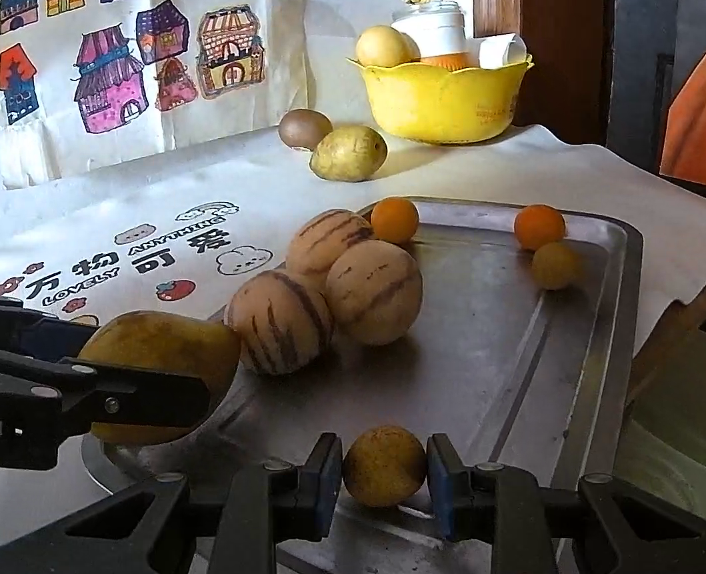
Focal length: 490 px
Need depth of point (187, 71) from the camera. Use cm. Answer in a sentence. Seen from the camera, point (187, 71) lies at a depth of 49.3 centimeters.
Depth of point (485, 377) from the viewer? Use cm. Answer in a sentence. Seen from the camera, point (485, 377) lies at a depth of 21.2 centimeters.
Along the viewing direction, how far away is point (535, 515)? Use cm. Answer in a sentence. Relative to the camera, point (535, 515) sits at a depth of 7.1 centimeters.
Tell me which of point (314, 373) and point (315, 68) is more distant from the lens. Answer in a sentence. Between point (314, 373) and point (315, 68), the greater distance from the camera belongs to point (315, 68).
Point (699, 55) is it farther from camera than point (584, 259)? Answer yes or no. yes
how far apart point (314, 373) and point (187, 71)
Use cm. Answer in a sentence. The real-world distance between point (314, 373) and point (187, 71) is approximately 41.7 centimeters.
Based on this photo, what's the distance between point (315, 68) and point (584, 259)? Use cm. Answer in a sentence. Measured point to point, point (315, 68) and point (584, 259) are 43.9 centimeters apart.
